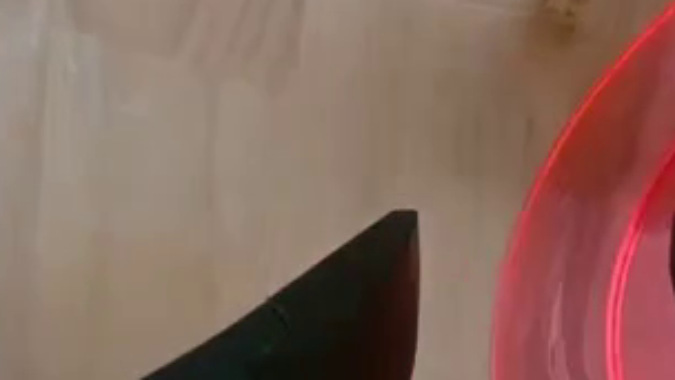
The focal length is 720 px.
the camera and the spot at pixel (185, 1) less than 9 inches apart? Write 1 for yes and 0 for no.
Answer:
1
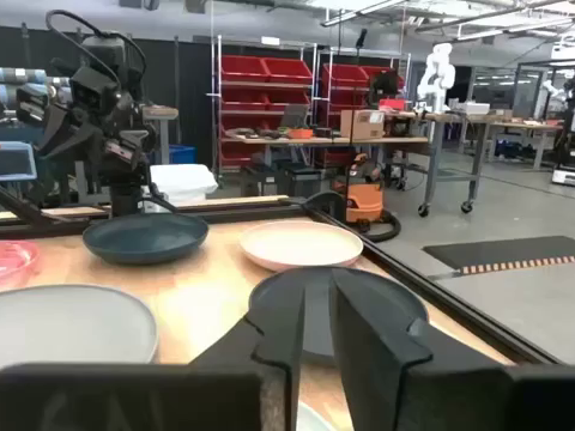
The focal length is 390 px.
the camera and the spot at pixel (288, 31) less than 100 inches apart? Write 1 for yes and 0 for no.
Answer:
0
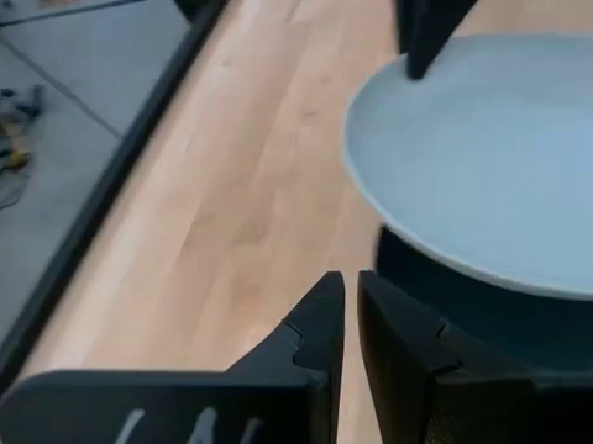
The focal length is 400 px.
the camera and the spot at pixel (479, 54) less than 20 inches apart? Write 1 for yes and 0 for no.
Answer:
1
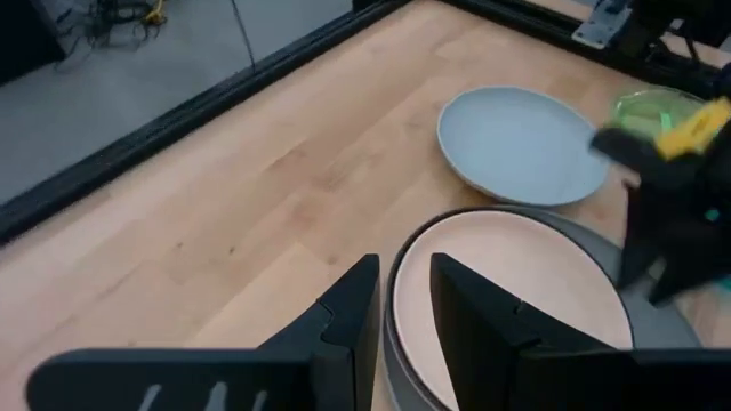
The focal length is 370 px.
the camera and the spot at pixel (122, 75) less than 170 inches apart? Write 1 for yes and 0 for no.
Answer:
1
